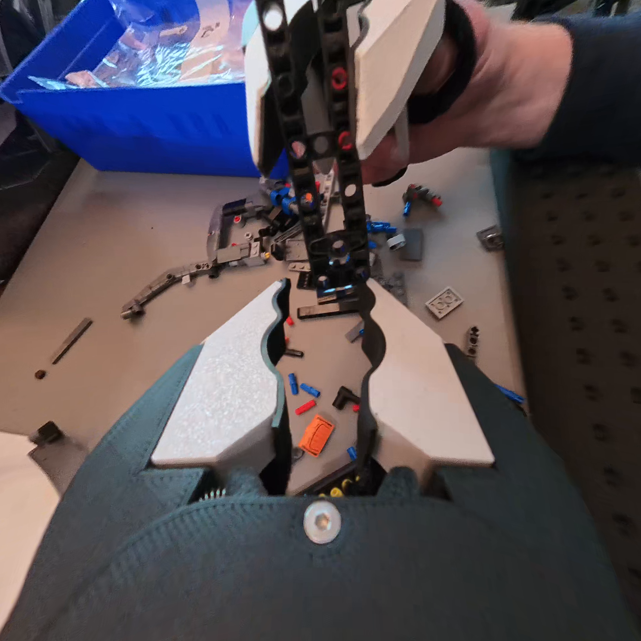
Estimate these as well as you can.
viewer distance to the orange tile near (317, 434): 20.8 cm
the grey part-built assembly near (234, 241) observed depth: 29.7 cm
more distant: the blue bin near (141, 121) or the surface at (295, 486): the blue bin near (141, 121)
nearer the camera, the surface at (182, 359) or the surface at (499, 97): the surface at (182, 359)
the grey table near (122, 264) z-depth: 31.4 cm
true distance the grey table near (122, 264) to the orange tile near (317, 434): 26.7 cm
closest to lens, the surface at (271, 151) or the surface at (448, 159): the surface at (271, 151)
